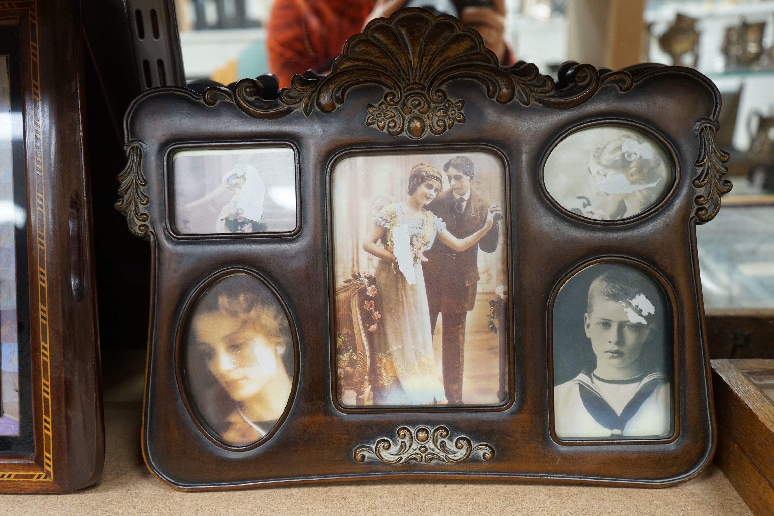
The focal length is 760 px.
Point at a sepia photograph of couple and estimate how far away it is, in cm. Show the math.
Location: (419, 279)
Endpoints: (419, 154), (421, 402)
Size in pixels = sqrt((421 - 419)**2 + (402 - 154)**2) = 248 px
Real size ~ 14.6 cm
Depth = focal length * real size / size in pixels = 760 * 14.6 / 248 = 44.7 cm
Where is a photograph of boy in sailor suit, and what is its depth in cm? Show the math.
Location: (618, 361)
Endpoints: (611, 435), (628, 265)
Size in pixels = sqrt((628 - 611)**2 + (435 - 265)**2) = 171 px
Real size ~ 10.1 cm
Depth = focal length * real size / size in pixels = 760 * 10.1 / 171 = 44.9 cm
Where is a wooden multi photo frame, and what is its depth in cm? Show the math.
Location: (428, 269)
Endpoints: (154, 278), (697, 264)
Size in pixels = sqrt((697 - 154)**2 + (278 - 264)**2) = 543 px
Real size ~ 31.9 cm
Depth = focal length * real size / size in pixels = 760 * 31.9 / 543 = 44.6 cm
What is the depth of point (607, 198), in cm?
43.8
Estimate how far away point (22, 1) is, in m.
0.431
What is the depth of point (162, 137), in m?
0.440
